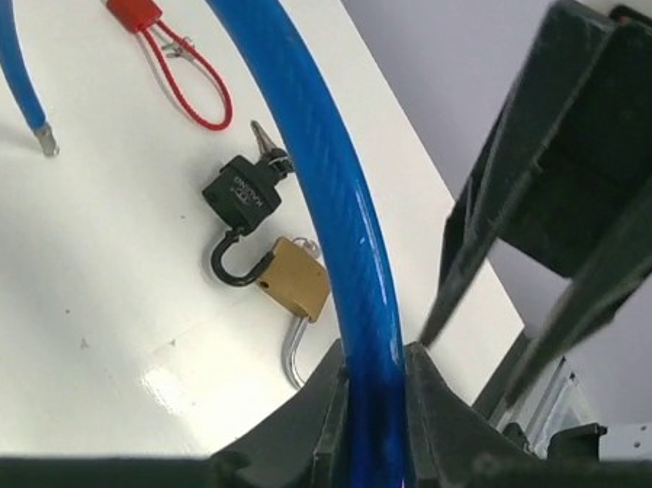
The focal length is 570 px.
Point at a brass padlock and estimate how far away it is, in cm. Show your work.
Location: (295, 279)
Opposite edges: (283, 307), (310, 254)
Apparent span = √((310 - 283)² + (307 - 254)²) = 59 px
Physical span ≈ 5.5 cm
Depth = focal length · physical span / apparent span = 570 · 5.5 / 59 = 53.1 cm
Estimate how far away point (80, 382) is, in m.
0.353
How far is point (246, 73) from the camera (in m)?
0.570
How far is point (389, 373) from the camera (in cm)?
10.9
